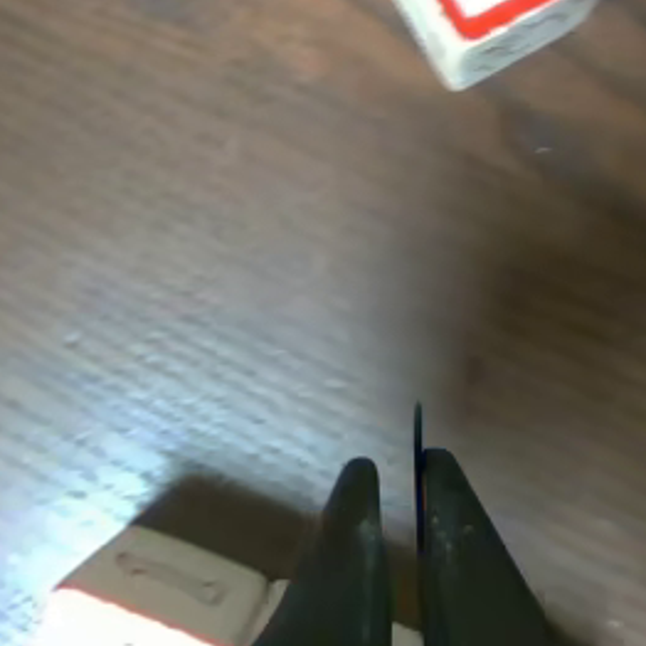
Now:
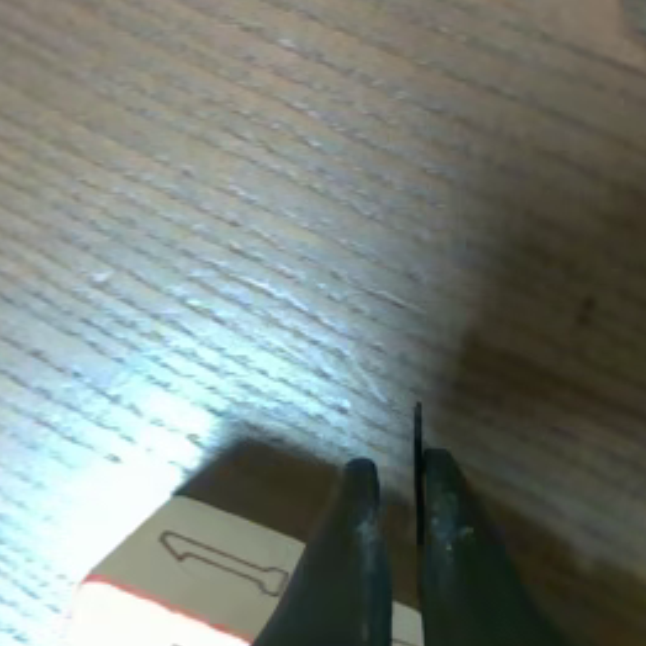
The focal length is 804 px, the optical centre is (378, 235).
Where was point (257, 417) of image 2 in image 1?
[202, 457]
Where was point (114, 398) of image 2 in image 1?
[79, 441]
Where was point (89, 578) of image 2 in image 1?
[60, 586]
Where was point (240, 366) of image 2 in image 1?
[188, 413]
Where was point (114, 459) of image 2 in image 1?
[77, 495]
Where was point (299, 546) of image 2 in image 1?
[235, 567]
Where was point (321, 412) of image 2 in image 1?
[256, 453]
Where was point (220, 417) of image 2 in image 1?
[170, 458]
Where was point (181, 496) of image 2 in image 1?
[135, 525]
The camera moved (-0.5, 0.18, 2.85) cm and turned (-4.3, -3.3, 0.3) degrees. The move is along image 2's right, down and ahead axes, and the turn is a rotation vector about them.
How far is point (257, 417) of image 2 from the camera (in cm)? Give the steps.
Same point in image 1: (202, 457)
Lens distortion: small
With the camera's turn undone = (202, 457) rotated by (4.3, 3.3, -0.3) degrees = (254, 392)
Parallax in y = 392 - 417 = -25 px
Pixels from centre = 392 - 235 = 157 px
Depth = (focal length * move down - pixels from centre * move ahead) / parallax = (804 * 0.18 - 157 * 2.85) / (-25) = (144.72 - 447.45) / (-25) = -302.73 / (-25) = 12.1 cm
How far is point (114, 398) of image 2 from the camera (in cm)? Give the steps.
Same point in image 1: (79, 441)
Lens distortion: small
With the camera's turn undone = (79, 441) rotated by (4.3, 3.3, -0.3) degrees = (136, 376)
Parallax in x = 136 - 114 = 22 px
Pixels from centre = 136 - 378 = -242 px
Depth = (focal length * move right - pixels from centre * move ahead) / parallax = (804 * (-0.5) - (-242) * 2.85) / 22 = (-402 - (-689.7)) / 22 = 287.7 / 22 = 13.1 cm
